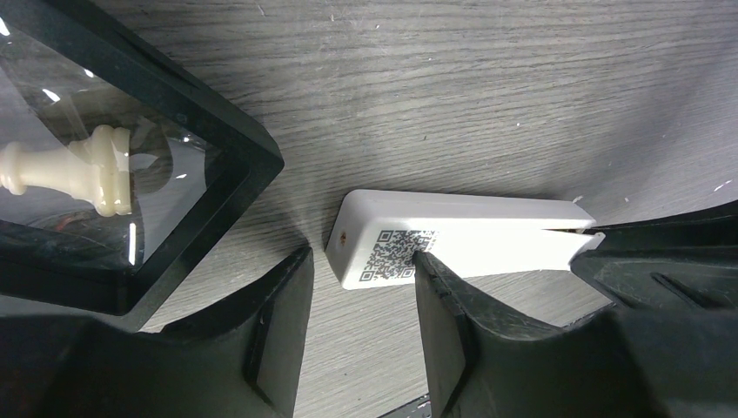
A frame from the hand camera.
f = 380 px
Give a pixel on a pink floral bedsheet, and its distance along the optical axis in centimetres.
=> This photo doesn't show any pink floral bedsheet.
Can you see the black tray? (yes/no)
=> yes
The spot at (271, 23) vs the spot at (591, 173): is the first one farther from the camera? (yes/no)
=> no
